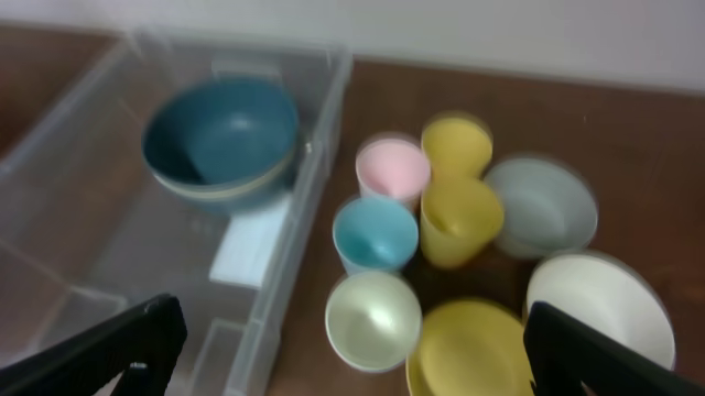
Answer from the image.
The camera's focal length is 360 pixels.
How far is the yellow cup at (461,207) from the end effector fingertips? Answer in a sentence.
The distance separating the yellow cup at (461,207) from the fingertips is 0.298 metres.
What translation, sideways and vertical only, points the jaws at the yellow bowl at (468,361)? Answer in a sentence.
To face the yellow bowl at (468,361) head-on, the hand should translate 0.112 metres right and 0.211 metres down.
Estimate how much forward motion is left before the fingertips draw level with the container at (108,243). Answer in a sentence.
The approach-axis offset between the TCP and the container at (108,243) is 0.279 metres.
how much further forward from the gripper tips to the light blue cup at (376,229)
Answer in a sentence.
The along-axis distance from the fingertips to the light blue cup at (376,229) works out to 0.259 metres.
Given the gripper's current pointing direction, how far ahead of the fingertips is the yellow bowl at (468,361)? Answer in a sentence.
Ignoring sideways offset, the yellow bowl at (468,361) is ahead of the fingertips along the tool axis by 0.171 metres.
